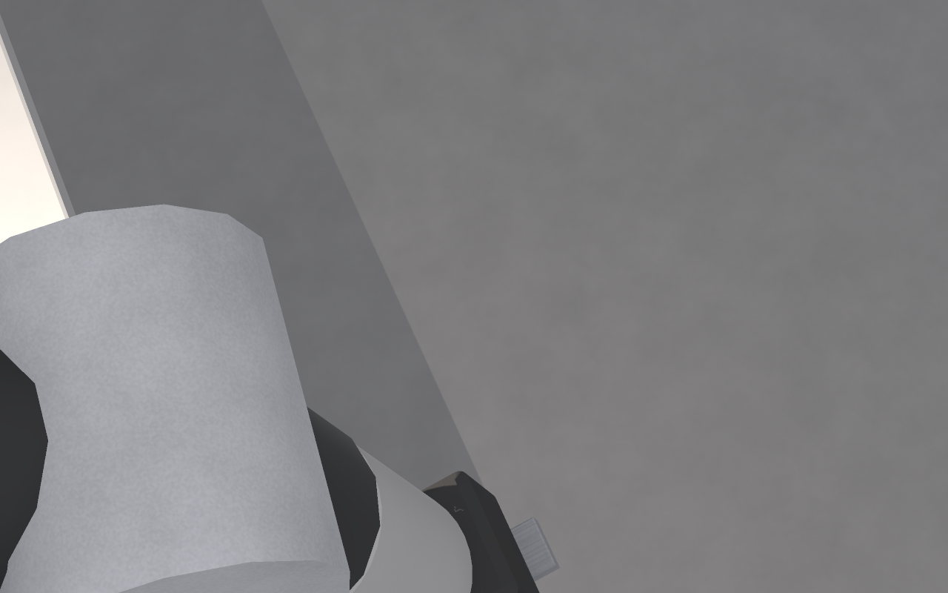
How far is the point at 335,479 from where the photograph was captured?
39.7cm

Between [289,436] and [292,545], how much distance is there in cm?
2.6

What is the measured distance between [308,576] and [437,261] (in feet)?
4.52

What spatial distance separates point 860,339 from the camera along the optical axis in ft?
5.34

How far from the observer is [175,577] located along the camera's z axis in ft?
1.05

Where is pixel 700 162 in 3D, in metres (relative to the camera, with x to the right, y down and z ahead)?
(0.233, -0.137, 1.720)

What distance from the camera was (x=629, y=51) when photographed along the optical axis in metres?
1.78

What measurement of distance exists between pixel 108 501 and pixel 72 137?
1565 millimetres

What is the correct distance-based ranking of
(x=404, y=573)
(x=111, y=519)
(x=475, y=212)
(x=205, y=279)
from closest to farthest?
(x=111, y=519) → (x=205, y=279) → (x=404, y=573) → (x=475, y=212)

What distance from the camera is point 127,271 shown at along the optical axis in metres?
0.34

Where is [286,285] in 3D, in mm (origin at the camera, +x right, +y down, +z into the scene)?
(-194, -12, 1732)

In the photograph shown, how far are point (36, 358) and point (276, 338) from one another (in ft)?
0.17

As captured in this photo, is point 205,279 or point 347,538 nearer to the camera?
point 205,279

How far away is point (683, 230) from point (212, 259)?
1366 mm

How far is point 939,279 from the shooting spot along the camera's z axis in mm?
1641

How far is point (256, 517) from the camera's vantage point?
0.33m

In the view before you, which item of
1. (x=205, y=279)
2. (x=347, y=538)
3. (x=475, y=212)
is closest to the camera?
(x=205, y=279)

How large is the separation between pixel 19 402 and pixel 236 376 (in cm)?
4.4

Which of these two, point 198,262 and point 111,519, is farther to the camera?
point 198,262

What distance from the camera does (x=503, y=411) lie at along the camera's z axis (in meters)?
1.65

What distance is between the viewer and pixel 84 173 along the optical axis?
1.81 metres

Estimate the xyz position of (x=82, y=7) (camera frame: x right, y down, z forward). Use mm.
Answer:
(-442, -327, 1892)
